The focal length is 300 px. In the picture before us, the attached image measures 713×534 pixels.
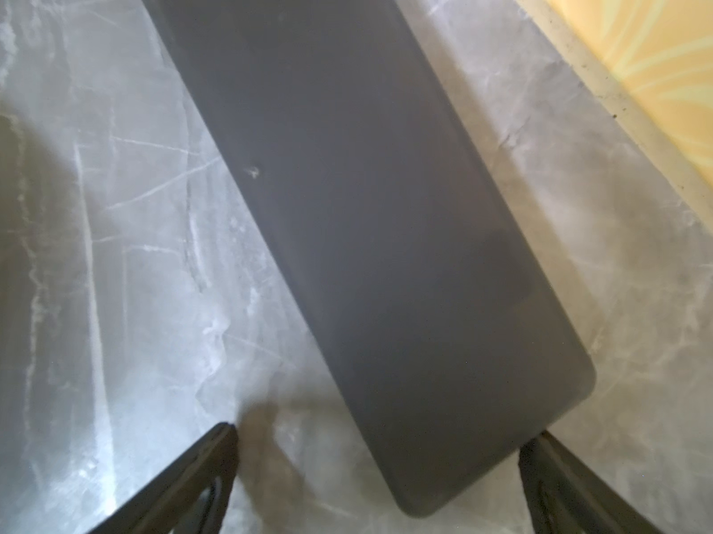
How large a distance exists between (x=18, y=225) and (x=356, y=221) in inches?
4.56

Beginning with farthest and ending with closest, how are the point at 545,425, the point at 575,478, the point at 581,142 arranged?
the point at 581,142 → the point at 545,425 → the point at 575,478

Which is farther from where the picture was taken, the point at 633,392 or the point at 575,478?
the point at 633,392

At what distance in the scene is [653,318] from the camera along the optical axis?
11.5 centimetres

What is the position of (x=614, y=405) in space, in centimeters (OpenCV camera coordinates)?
(9.8, 4.9, 10.9)

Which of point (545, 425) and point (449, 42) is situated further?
point (449, 42)

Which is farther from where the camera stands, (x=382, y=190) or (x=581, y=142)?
(x=581, y=142)

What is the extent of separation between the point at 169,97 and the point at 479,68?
4.87 inches

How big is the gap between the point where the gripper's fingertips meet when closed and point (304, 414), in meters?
0.024

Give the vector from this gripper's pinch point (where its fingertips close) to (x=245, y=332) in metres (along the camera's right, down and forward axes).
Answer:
(-0.043, -0.030, 0.010)

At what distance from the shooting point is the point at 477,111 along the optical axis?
123 mm

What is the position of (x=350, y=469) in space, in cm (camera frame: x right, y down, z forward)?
(-0.2, 6.3, 10.0)

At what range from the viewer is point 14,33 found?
0.390ft

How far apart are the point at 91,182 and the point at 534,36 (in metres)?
0.184

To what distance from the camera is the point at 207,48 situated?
0.103 metres

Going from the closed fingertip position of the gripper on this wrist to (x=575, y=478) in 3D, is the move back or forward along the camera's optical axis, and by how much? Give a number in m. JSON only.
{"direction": "back", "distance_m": 0.027}

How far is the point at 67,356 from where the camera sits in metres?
0.100

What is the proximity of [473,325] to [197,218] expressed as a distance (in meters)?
0.102

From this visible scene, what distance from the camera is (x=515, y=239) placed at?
0.106m

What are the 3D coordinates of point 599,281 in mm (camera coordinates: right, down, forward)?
(98, 5, 116)

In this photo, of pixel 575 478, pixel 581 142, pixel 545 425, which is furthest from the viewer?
pixel 581 142

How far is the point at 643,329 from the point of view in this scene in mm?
113

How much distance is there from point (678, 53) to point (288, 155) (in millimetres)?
170

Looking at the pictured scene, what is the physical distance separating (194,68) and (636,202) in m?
0.176

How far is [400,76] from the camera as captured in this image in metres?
0.111

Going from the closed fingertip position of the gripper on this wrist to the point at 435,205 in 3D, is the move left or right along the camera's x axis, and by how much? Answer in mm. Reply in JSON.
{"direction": "right", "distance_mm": 22}

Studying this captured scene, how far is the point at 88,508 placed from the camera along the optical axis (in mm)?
95
